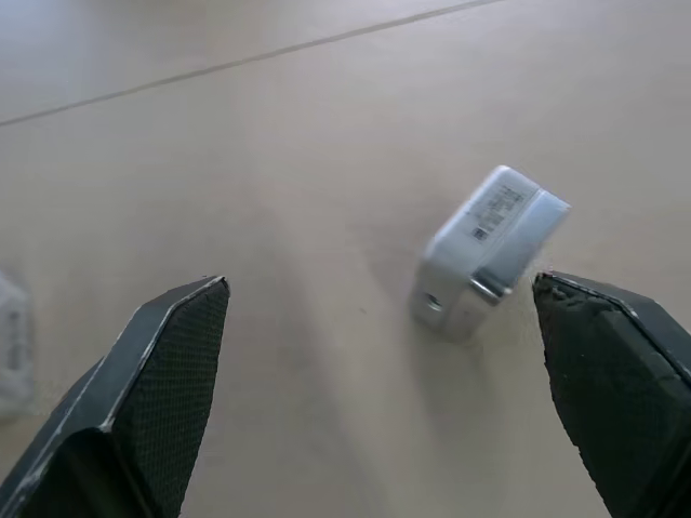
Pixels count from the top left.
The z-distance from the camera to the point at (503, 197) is 5in.
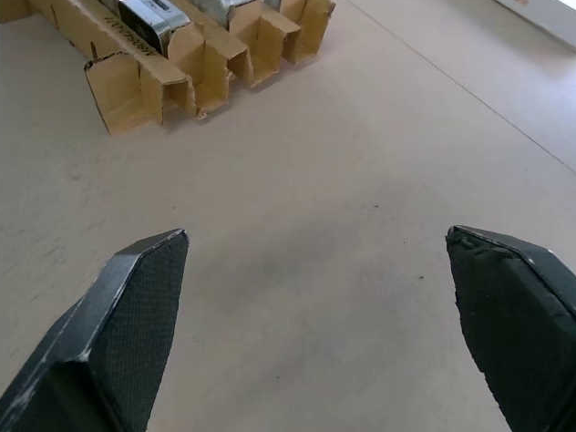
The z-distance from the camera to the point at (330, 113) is 10in.
